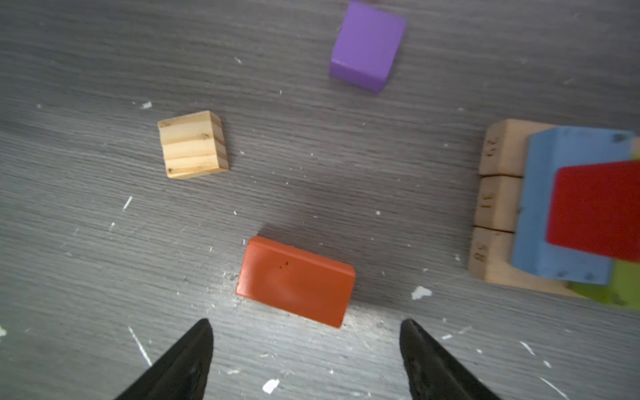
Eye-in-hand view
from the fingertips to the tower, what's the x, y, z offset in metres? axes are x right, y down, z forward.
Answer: 0.102, -0.040, 0.003
